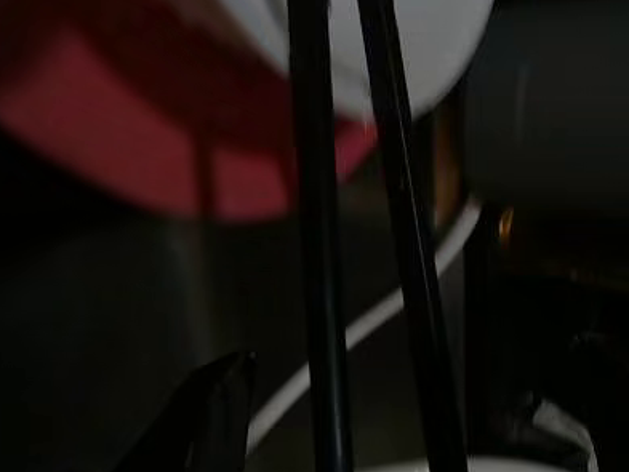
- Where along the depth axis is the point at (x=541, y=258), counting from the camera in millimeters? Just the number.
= 386
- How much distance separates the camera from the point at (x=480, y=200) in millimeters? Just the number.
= 353
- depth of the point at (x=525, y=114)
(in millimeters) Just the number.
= 309
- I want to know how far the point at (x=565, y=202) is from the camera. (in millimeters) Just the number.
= 318
